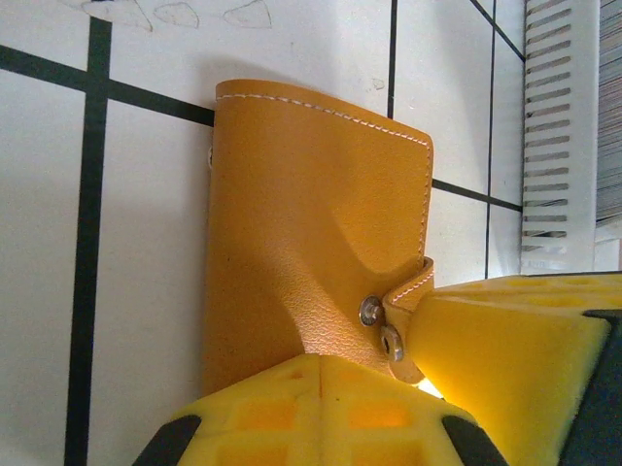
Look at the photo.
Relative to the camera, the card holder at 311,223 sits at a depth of 9 centimetres.
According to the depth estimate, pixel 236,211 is 8 centimetres from the camera.
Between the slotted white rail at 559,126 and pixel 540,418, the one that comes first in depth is pixel 540,418.
